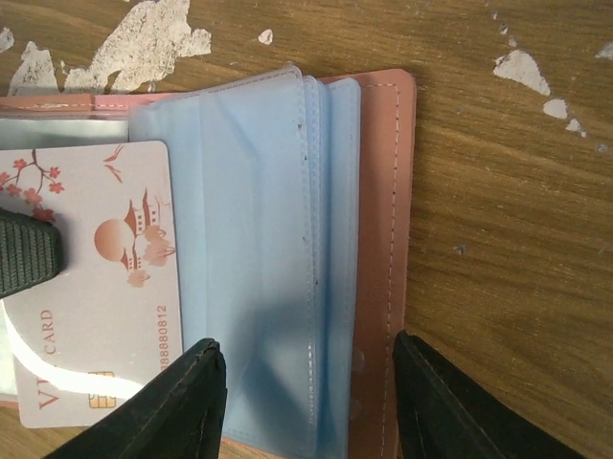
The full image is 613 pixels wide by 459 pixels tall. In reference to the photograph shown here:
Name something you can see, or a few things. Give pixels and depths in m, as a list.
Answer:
- card holder (378,191): 0.094 m

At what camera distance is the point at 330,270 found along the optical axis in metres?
0.094

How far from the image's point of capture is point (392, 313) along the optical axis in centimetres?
9.6

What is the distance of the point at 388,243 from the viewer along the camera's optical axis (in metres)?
0.095

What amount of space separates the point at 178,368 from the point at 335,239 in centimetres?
4.5

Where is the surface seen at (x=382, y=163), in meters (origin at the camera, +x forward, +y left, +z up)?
(0.093, -0.018, 0.017)

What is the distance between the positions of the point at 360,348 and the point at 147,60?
111mm

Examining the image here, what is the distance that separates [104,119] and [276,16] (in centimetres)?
6.2

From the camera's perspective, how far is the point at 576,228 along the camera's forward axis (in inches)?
3.32

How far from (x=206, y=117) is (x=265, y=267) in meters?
0.043

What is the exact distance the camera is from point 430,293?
0.095 metres

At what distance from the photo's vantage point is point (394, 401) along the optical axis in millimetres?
98

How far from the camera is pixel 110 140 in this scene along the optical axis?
0.116 m

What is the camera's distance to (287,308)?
0.095 metres

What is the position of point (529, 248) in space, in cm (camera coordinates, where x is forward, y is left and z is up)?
(8.7, -5.2, -0.4)
